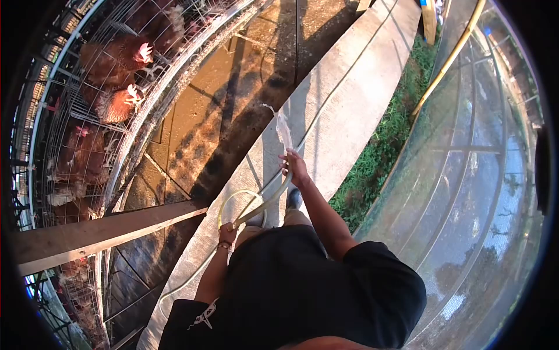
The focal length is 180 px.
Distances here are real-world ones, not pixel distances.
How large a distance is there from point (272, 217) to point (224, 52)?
2.110 meters

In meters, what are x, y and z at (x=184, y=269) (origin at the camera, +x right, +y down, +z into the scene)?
(-0.904, 1.004, 1.437)

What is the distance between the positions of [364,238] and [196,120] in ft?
7.572

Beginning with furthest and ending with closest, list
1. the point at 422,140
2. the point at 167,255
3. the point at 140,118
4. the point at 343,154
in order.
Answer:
the point at 167,255
the point at 422,140
the point at 343,154
the point at 140,118

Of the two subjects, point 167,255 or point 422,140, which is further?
point 167,255

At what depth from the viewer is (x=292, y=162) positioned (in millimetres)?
619

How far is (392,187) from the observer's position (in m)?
1.765

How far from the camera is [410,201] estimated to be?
203.1cm

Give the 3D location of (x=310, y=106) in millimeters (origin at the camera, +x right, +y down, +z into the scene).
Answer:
(297, -514, 1385)

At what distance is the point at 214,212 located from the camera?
139.2cm

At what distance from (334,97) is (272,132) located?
0.630m

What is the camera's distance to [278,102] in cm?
182.7

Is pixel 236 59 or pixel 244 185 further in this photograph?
pixel 236 59

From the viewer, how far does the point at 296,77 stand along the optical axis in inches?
67.25

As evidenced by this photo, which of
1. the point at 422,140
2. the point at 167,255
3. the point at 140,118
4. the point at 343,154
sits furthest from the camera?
the point at 167,255

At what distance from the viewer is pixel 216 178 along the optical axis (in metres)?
1.856

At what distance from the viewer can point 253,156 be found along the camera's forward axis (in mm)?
1396

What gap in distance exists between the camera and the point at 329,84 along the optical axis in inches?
54.71

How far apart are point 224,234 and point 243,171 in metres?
0.818

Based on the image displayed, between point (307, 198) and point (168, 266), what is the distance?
234.6 centimetres

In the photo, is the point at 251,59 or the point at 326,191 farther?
the point at 251,59

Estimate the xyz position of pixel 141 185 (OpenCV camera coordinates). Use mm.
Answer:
(-1948, 234, 2088)

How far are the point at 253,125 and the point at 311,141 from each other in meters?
0.735
